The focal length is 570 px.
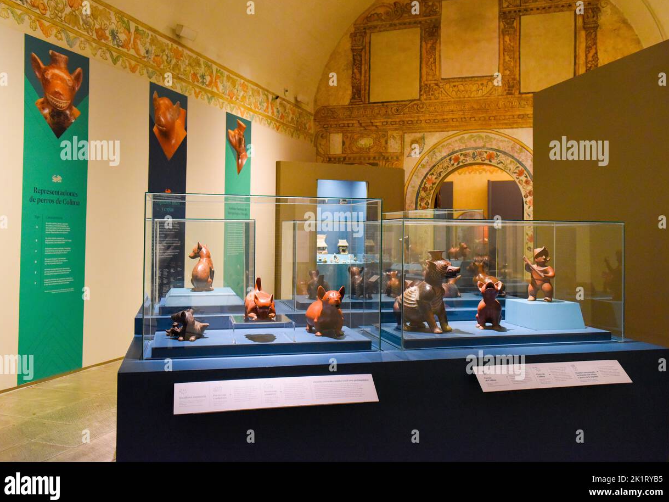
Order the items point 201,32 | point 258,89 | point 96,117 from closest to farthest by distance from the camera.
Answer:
point 96,117 → point 201,32 → point 258,89

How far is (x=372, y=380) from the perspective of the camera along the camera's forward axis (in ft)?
9.84

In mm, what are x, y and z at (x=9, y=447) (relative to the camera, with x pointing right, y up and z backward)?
(-2216, -1336, -3895)

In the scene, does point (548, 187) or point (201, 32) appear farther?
point (201, 32)

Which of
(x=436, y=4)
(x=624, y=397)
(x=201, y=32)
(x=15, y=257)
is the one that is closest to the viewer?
(x=624, y=397)

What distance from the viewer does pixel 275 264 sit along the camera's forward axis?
350cm

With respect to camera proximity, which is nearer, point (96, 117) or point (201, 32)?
point (96, 117)

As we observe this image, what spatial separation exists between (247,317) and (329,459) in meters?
1.00

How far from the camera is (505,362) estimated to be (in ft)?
10.6

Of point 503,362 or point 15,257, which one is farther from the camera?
point 15,257

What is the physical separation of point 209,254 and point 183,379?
1.13 m

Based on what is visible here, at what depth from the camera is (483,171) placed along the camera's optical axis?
50.9 feet

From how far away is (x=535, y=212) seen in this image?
5.76m

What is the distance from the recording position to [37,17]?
555cm

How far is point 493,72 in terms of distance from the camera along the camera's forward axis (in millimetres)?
11665

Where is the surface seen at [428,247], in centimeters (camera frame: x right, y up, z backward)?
(59, 2, -359)

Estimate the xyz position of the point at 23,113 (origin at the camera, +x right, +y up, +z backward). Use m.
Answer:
(-2.96, 1.30, -5.42)

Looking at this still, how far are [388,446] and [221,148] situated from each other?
6.79 metres

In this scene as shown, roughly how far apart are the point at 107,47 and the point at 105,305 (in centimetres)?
294

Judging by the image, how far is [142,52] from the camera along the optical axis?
708cm

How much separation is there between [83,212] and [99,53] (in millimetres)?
1812

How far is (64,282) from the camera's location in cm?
595
